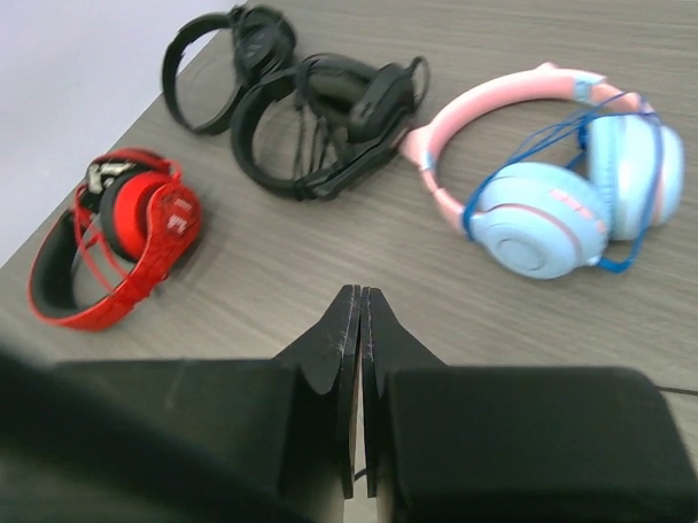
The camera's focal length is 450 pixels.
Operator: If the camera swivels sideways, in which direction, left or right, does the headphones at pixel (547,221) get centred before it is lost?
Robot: right
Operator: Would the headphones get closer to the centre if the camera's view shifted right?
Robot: yes
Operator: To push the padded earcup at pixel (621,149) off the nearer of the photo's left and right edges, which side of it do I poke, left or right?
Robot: left
